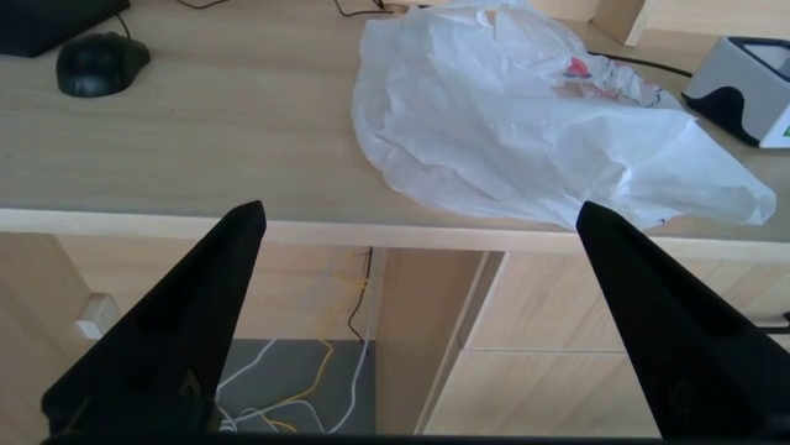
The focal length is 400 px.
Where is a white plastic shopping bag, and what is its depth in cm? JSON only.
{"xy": [514, 129], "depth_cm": 21.9}
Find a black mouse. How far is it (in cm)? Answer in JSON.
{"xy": [103, 59], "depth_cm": 34.8}
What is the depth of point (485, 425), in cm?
52.9
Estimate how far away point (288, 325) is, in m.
1.194
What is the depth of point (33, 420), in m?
0.881
